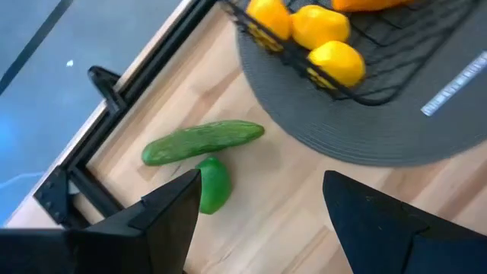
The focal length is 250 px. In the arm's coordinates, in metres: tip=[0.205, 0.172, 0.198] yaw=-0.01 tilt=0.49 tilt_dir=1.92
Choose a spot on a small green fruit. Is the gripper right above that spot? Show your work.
Small green fruit: pixel (214, 185)
Where the gripper would land: (283, 170)
Gap right in the image ≈ -0.079 m
Gap up in the image ≈ -0.016 m
Image right, in the arm's axes = (cos(yaw), sin(yaw)) = (cos(-0.01), sin(-0.01)) = (1.000, -0.010)
Image up, in the arm's axes = (-sin(yaw), cos(yaw)) = (0.010, 1.000)
Move = gap right × image right + gap up × image up = -0.079 × (1.000, -0.010) + (-0.016) × (0.010, 1.000) = (-0.079, -0.015) m
New position = tip + move = (0.205, 0.172) + (-0.079, -0.015) = (0.126, 0.157) m
Length of the move = √((-0.079)² + (-0.015)²) = 0.080 m
Lined up (within 0.02 m)? 0.080 ≥ 0.02, so no
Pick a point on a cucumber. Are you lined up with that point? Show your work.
Cucumber: pixel (202, 142)
Where the gripper would land: (283, 170)
Gap right in the image ≈ -0.095 m
Gap up in the image ≈ 0.035 m
Image right, in the arm's axes = (cos(yaw), sin(yaw)) = (cos(-0.01), sin(-0.01)) = (1.000, -0.010)
Image up, in the arm's axes = (-sin(yaw), cos(yaw)) = (0.010, 1.000)
Move = gap right × image right + gap up × image up = -0.095 × (1.000, -0.010) + 0.035 × (0.010, 1.000) = (-0.095, 0.036) m
New position = tip + move = (0.205, 0.172) + (-0.095, 0.036) = (0.110, 0.208) m
Length of the move = √((-0.095)² + 0.036²) = 0.102 m
Lined up (within 0.02 m)? 0.102 ≥ 0.02, so no
